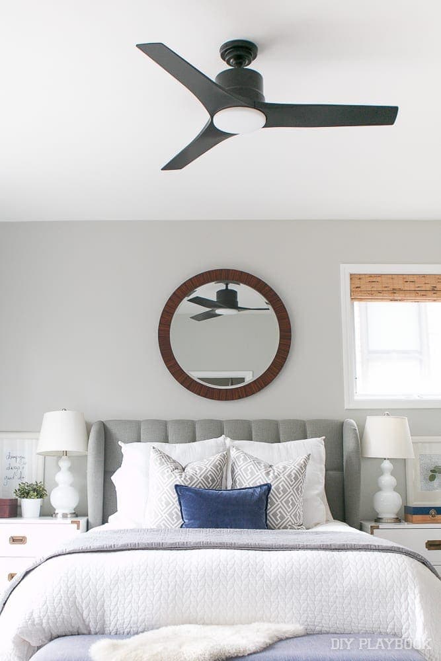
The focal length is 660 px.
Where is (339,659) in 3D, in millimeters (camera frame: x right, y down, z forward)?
(365, 1008, 2029)

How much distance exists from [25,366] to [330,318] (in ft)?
6.80

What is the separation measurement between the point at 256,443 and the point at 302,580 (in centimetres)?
166

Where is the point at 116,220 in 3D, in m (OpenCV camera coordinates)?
(-0.72, -0.76, 4.57)

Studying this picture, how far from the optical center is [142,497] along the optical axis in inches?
146

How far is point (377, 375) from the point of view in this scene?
4.56 metres

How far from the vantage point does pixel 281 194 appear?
4.12 meters

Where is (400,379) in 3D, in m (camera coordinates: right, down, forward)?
(1.24, 0.33, 4.56)

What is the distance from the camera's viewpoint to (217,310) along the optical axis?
4.45 metres

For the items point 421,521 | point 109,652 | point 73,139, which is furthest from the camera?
point 421,521

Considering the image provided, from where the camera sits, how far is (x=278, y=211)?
4434mm

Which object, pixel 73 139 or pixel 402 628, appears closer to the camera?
pixel 402 628

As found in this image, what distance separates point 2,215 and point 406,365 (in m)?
2.94

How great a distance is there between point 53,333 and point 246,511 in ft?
6.40

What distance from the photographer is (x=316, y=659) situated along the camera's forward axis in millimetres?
2020

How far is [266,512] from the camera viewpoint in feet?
10.8

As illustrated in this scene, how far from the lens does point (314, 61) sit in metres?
2.66

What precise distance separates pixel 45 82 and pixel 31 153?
0.77 meters

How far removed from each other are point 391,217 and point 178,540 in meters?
2.86

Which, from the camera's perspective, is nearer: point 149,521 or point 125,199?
point 149,521

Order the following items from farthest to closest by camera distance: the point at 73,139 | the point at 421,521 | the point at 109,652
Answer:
the point at 421,521
the point at 73,139
the point at 109,652

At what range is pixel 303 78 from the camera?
9.23 feet

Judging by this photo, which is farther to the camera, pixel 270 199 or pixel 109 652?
pixel 270 199
